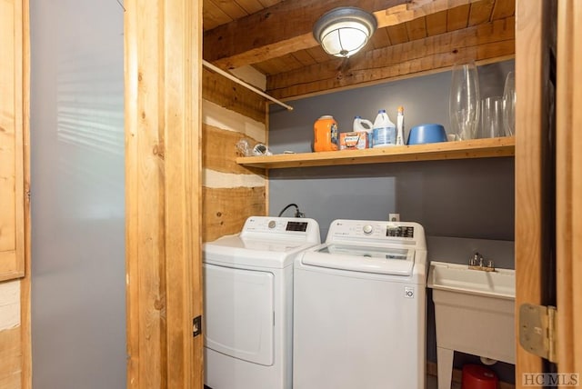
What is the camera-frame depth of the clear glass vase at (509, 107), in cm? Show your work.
Opposite edges: (509, 72), (509, 136)
Physical span across the line of sight ≈ 36.5 cm
Span in the image = 136 - 72 = 64 px
Focal length ≈ 270 px
Depth = focal length · physical span / span in the image = 270 · 36.5 / 64 = 154.0 cm
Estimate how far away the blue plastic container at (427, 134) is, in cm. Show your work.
Opposite edges: (407, 136), (446, 133)
Physical span across the line of sight ≈ 23.5 cm
Span in the image = √((446 - 407)² + (136 - 133)²) = 39 px
Depth = focal length · physical span / span in the image = 270 · 23.5 / 39 = 162.7 cm
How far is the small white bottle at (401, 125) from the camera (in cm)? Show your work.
Opposite edges: (399, 106), (400, 145)
Physical span across the line of sight ≈ 26.1 cm
Span in the image = √((400 - 399)² + (145 - 106)²) = 39 px
Depth = focal length · physical span / span in the image = 270 · 26.1 / 39 = 180.7 cm
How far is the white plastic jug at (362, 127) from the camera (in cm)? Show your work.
Opposite edges: (369, 120), (368, 147)
Physical span across the line of sight ≈ 19.4 cm
Span in the image = √((369 - 368)² + (147 - 120)²) = 27 px
Depth = focal length · physical span / span in the image = 270 · 19.4 / 27 = 194.0 cm
